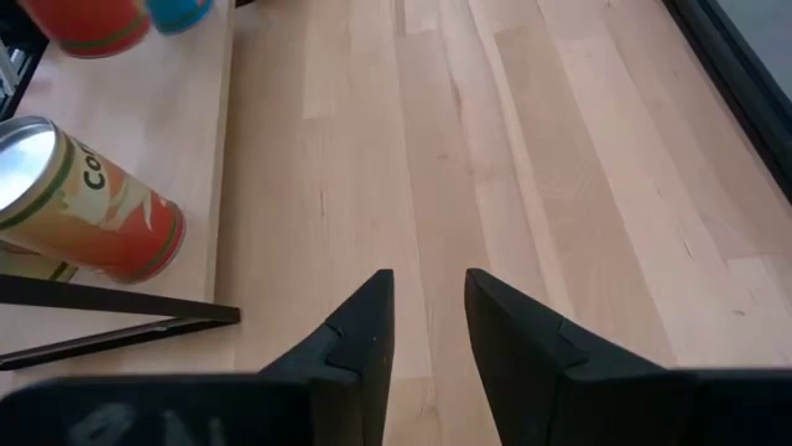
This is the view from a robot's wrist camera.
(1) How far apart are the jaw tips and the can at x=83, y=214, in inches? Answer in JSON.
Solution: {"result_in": 8.3}
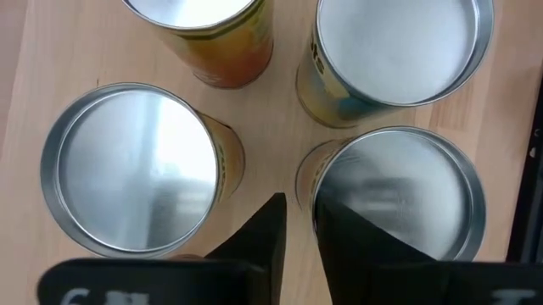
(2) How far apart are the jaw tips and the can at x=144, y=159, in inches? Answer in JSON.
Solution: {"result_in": 2.5}
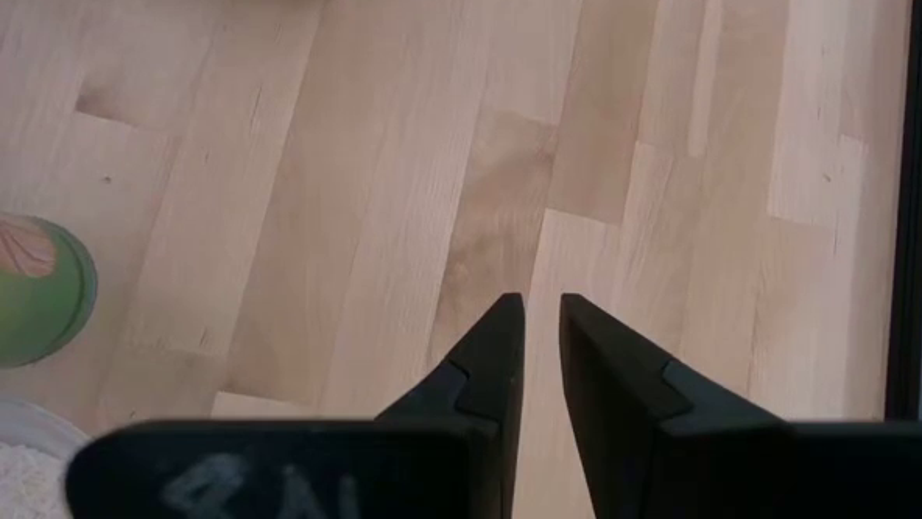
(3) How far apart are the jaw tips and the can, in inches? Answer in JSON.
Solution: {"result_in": 8.4}
